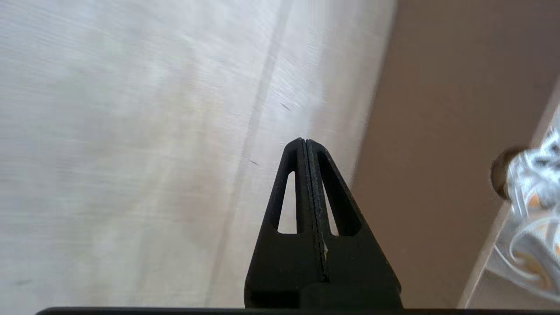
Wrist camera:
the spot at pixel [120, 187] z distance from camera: 0.189 meters
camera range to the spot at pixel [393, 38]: 0.225 meters
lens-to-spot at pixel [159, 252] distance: 0.215 meters
